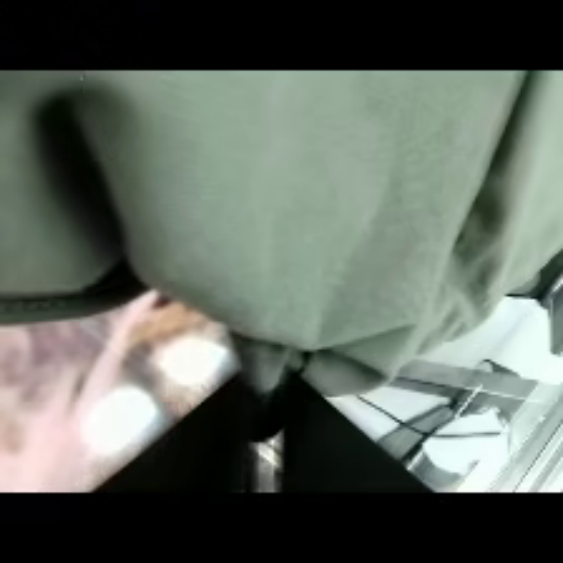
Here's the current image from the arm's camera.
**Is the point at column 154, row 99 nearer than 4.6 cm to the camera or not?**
No.

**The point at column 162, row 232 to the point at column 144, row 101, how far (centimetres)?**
Best guess: 2.0 cm.

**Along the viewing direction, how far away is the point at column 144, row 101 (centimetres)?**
Close to 8.9 cm.

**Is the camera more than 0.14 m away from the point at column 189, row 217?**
No.

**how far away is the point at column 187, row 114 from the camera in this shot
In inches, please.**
Its depth is about 3.7 in.

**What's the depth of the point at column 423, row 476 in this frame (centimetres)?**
The point at column 423, row 476 sits about 33.8 cm away.

